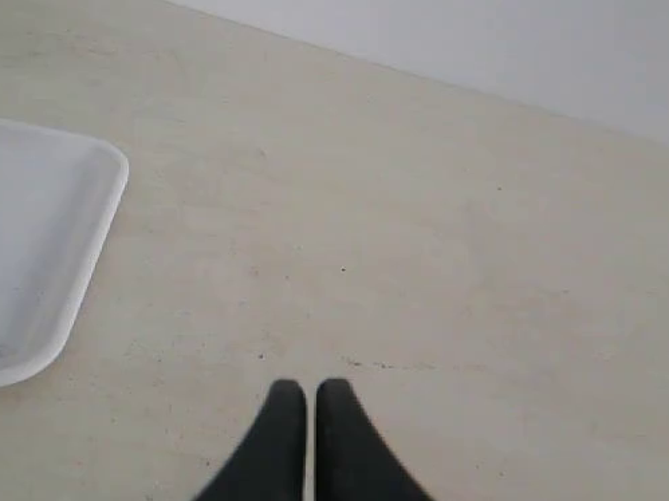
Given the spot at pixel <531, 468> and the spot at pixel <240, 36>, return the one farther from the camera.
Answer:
the spot at pixel <240, 36>
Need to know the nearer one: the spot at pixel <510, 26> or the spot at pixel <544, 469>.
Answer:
the spot at pixel <544, 469>
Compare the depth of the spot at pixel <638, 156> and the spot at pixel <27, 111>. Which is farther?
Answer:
the spot at pixel <638, 156>
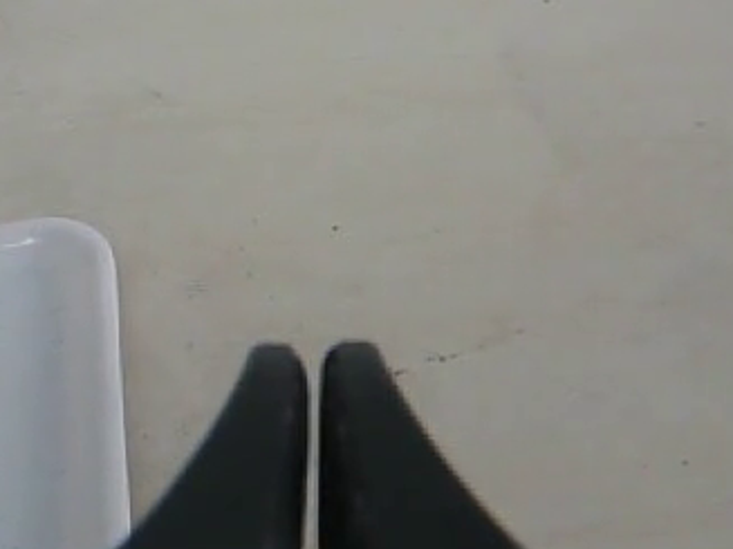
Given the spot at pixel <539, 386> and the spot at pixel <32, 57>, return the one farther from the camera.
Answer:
the spot at pixel <32, 57>
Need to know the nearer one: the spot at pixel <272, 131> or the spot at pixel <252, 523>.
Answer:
the spot at pixel <252, 523>
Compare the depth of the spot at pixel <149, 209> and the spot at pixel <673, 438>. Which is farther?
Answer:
the spot at pixel <149, 209>
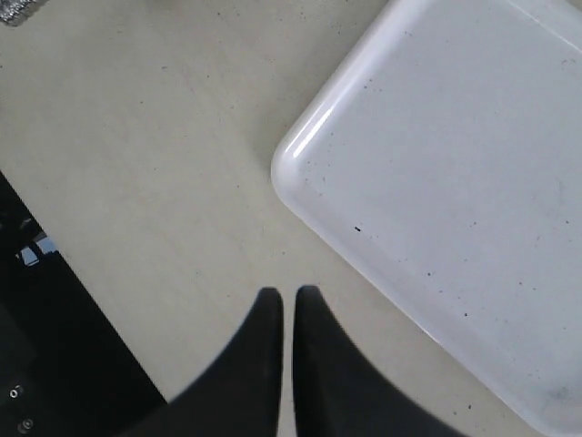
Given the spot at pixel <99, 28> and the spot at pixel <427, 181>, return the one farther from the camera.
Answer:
the spot at pixel <99, 28>
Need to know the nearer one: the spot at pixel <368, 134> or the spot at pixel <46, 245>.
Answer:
the spot at pixel <368, 134>
